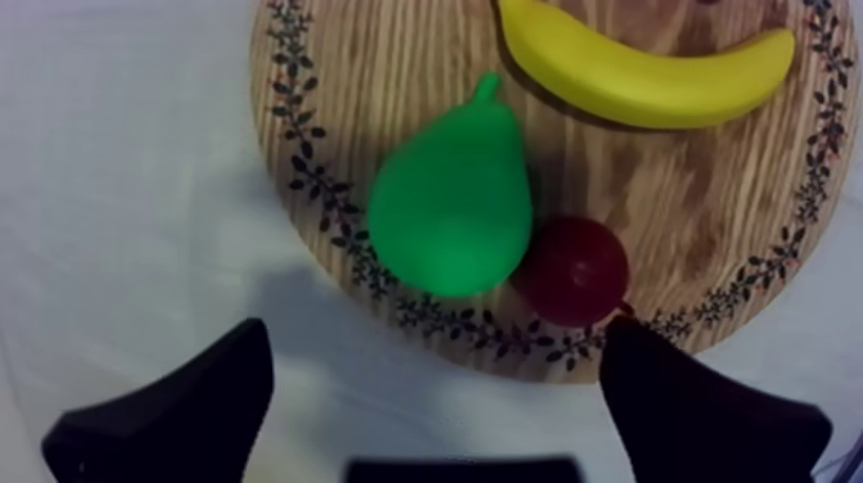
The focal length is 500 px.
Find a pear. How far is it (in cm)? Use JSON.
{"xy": [451, 206], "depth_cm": 18.9}
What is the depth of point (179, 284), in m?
0.28
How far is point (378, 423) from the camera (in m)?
0.29
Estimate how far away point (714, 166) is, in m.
0.23
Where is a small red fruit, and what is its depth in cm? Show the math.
Location: (573, 267)
Endpoints: (549, 321), (602, 224)
Apparent size = sqrt((602 - 549)^2 + (321 - 224)^2) = 111 px
Real size ≈ 5.0 cm
Distance = focal length * real size / apparent size = 500 * 5.0 / 111 = 22.5 cm
